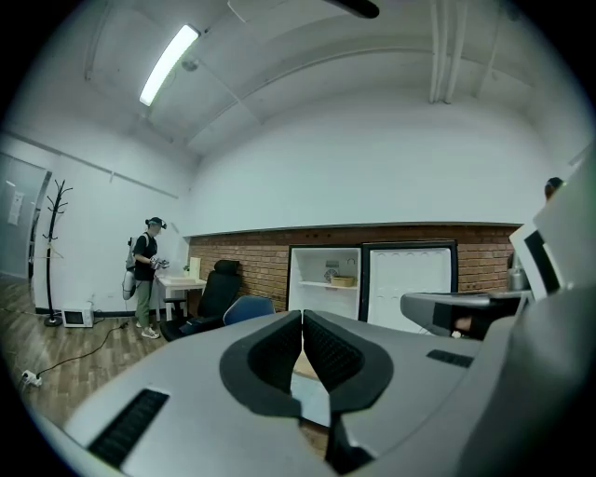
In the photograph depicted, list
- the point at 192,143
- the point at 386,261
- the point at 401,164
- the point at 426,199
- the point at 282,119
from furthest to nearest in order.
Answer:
the point at 192,143
the point at 282,119
the point at 401,164
the point at 426,199
the point at 386,261

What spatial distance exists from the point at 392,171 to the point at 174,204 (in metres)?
3.351

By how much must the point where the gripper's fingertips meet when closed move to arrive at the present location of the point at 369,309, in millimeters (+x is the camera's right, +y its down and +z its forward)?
(304, 260, 441)

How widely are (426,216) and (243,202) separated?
1.761 meters

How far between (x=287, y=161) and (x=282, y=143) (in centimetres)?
32.8

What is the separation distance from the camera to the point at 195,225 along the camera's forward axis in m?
2.042

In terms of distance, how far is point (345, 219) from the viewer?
104.0 centimetres

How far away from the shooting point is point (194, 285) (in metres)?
1.609

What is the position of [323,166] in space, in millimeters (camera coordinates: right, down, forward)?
(225, -675, 1196)

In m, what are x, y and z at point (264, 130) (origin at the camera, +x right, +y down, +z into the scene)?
(-0.510, -1.582, 1.713)

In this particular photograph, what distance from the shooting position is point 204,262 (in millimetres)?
1964

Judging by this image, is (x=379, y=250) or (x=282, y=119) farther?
(x=282, y=119)

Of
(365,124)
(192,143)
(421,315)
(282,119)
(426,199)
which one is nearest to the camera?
(421,315)

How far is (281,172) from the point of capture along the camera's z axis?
1.395 meters

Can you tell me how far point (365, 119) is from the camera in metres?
1.089

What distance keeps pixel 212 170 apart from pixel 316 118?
1915 millimetres

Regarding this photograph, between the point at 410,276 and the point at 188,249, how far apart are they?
3181mm

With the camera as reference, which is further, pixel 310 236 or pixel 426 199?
pixel 310 236

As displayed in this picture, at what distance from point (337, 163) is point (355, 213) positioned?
50.8 centimetres

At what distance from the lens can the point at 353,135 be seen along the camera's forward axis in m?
1.119

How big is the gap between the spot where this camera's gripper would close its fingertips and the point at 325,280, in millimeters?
862

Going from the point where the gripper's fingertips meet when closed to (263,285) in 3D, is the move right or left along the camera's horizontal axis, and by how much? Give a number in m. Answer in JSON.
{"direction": "left", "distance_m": 0.386}

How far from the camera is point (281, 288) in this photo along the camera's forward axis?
1314 millimetres

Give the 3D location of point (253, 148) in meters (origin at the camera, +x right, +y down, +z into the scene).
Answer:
(-0.633, -1.273, 1.714)

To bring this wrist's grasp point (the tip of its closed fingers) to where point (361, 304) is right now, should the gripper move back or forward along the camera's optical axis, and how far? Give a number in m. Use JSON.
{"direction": "forward", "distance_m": 0.463}

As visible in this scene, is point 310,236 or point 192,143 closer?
point 310,236

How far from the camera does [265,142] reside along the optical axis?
162.9 centimetres
